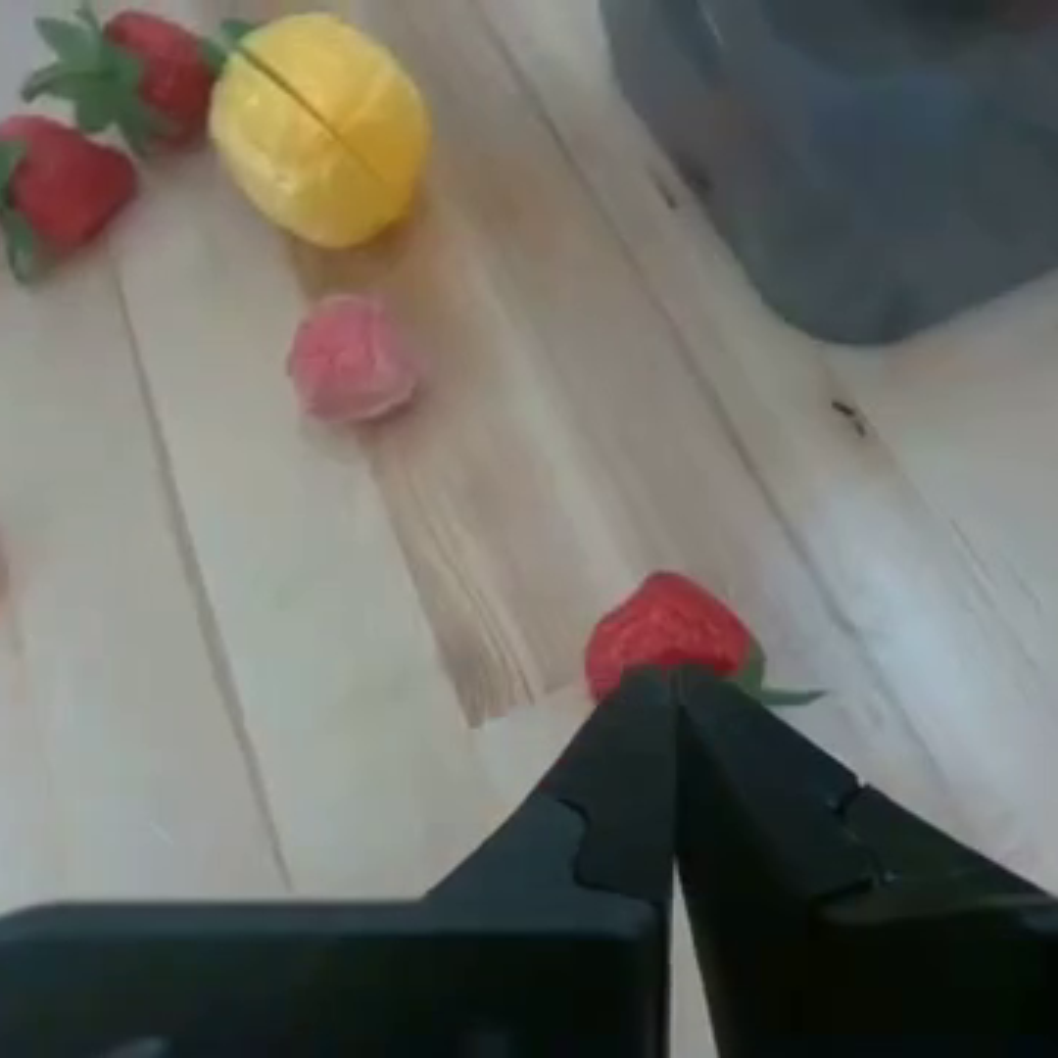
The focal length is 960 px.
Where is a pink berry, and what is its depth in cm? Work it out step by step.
Location: (354, 371)
Edge pixels: (314, 309), (377, 414)
Size in the image = √((377 - 314)² + (414 - 309)²) = 122 px
True size ≈ 2.8 cm
Distance from the camera = focal length × true size / size in the image = 960 × 2.8 / 122 = 22.0 cm
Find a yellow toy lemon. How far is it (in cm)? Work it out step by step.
Location: (321, 116)
Edge pixels: (250, 197), (391, 56)
Size in the image = √((391 - 250)² + (197 - 56)²) = 199 px
True size ≈ 4.5 cm
Distance from the camera = focal length × true size / size in the image = 960 × 4.5 / 199 = 21.7 cm
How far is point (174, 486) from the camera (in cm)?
22.5
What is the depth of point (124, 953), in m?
0.035
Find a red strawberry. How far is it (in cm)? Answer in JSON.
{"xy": [133, 72], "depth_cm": 24.1}
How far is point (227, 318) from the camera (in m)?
0.242
